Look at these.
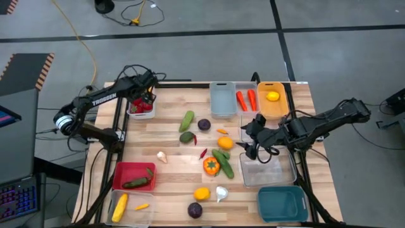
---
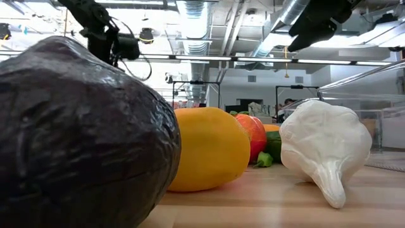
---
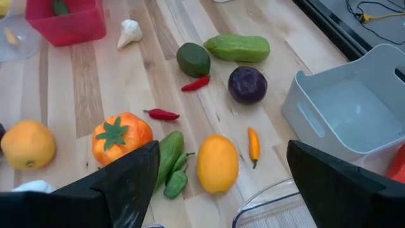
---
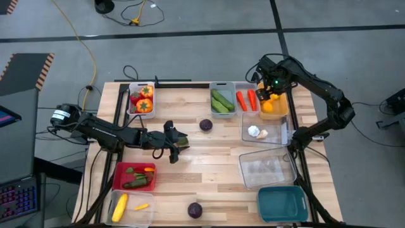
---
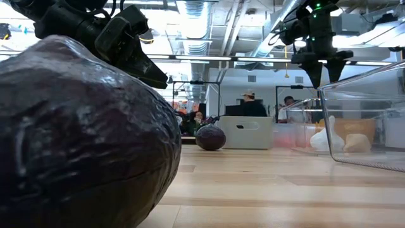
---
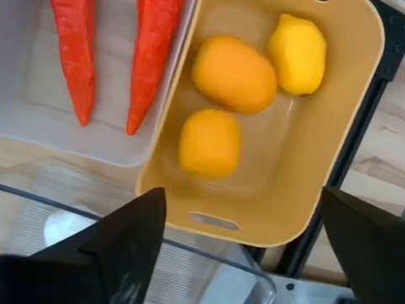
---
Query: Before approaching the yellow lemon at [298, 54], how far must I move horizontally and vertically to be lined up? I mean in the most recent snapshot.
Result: right by 55 millimetres, then up by 53 millimetres
